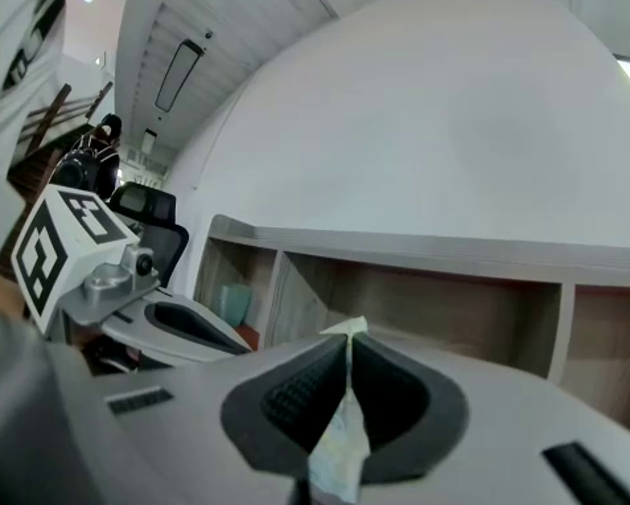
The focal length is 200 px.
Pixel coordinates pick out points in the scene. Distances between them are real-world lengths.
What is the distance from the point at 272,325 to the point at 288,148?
0.533m

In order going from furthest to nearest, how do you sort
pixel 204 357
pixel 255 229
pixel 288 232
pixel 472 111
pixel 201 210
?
pixel 201 210 → pixel 255 229 → pixel 288 232 → pixel 472 111 → pixel 204 357

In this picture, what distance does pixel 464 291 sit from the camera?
0.732ft

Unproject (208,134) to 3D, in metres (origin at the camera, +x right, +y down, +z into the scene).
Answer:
(-1.052, -1.086, 1.646)

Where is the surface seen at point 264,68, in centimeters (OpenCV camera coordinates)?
(-45.8, -143.7, 122.4)

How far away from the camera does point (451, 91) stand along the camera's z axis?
0.276 meters

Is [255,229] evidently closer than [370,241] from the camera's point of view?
No

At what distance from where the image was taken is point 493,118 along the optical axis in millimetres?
219

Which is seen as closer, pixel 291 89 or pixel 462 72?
pixel 462 72

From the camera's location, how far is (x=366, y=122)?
40.5cm

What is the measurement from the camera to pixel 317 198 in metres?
0.448

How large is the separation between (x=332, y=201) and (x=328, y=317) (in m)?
0.235

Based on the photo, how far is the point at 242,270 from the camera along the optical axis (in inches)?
21.64

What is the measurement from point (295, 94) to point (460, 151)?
73.1cm

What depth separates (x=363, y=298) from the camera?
32.1 cm

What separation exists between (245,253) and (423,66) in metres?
0.678

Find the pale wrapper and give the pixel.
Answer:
(342, 432)

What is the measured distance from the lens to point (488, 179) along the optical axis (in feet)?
0.727
